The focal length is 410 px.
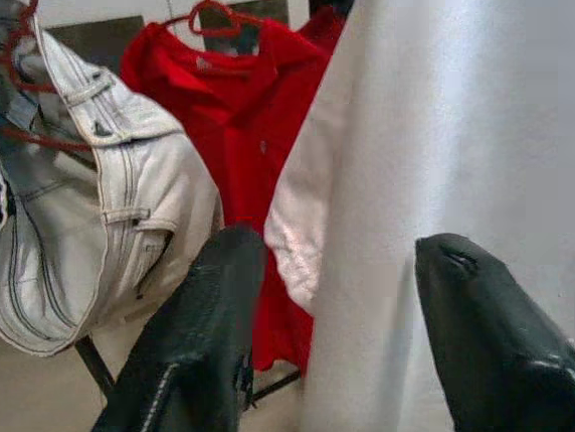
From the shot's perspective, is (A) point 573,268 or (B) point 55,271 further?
(B) point 55,271

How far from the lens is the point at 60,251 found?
0.574 m

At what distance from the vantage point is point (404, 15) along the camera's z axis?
0.119 metres

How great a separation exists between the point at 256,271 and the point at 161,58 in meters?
0.535

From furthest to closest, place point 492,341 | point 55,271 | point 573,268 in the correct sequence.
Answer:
point 55,271
point 573,268
point 492,341

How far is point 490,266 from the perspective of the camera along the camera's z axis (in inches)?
3.00

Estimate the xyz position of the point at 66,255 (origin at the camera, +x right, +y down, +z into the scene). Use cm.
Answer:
(-30.6, 5.5, 58.0)

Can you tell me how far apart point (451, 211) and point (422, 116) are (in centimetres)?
2.8

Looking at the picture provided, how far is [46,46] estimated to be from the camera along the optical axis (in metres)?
0.418

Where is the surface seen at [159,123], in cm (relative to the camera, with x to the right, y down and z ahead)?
(-13.4, -9.7, 43.6)

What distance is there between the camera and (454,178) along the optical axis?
4.43 inches

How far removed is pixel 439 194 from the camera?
0.362 ft

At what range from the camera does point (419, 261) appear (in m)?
0.096

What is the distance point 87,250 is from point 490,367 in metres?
0.628

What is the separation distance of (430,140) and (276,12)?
109.9 centimetres

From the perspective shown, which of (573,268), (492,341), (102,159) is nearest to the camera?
(492,341)

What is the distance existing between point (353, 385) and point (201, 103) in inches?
20.12

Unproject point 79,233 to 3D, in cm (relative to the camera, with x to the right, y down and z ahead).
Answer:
(-30.5, 2.5, 61.4)

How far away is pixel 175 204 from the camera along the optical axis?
0.453 m

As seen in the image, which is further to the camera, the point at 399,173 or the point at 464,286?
the point at 399,173

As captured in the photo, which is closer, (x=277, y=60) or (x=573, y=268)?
(x=573, y=268)

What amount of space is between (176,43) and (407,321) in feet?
1.848

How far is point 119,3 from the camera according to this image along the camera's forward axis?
2.982 feet
